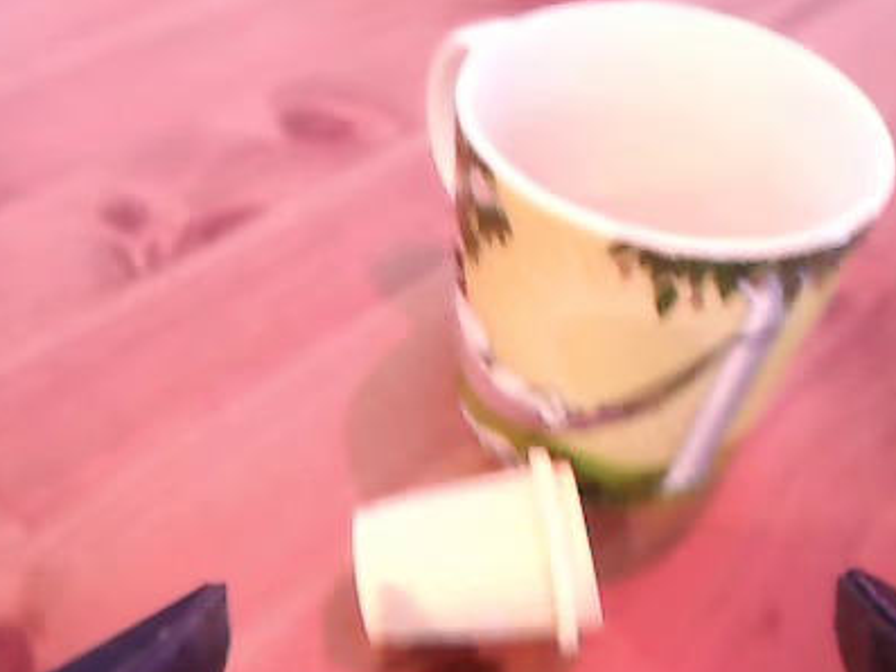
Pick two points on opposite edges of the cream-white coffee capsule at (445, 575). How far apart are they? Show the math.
True span: about 4.4 cm
Edges: (358, 594), (590, 546)
Span in the image = sqrt((590 - 358)^2 + (594 - 546)^2) = 237 px
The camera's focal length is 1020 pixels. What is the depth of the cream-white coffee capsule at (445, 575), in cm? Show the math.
Distance = focal length * true span / span in the image = 1020 * 4.4 / 237 = 18.9 cm
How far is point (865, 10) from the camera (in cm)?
40.3
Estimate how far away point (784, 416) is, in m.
0.25
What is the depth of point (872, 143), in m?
0.20
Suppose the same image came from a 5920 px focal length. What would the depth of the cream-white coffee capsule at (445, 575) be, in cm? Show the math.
Distance = focal length * true span / span in the image = 5920 * 4.4 / 237 = 109.9 cm
